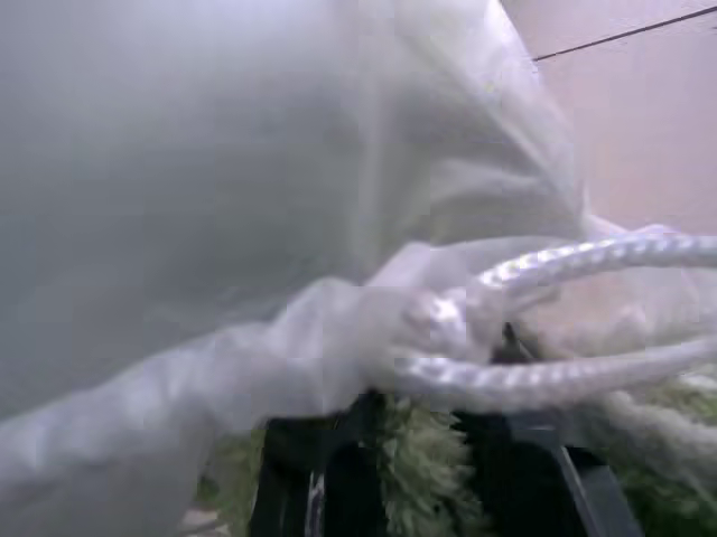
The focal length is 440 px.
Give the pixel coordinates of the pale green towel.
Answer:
(420, 482)

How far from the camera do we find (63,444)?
0.110 m

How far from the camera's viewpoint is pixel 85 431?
0.110 meters

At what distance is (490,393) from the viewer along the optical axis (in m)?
0.089

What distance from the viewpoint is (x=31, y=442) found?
0.360 ft

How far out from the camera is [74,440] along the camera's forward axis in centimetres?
11.0
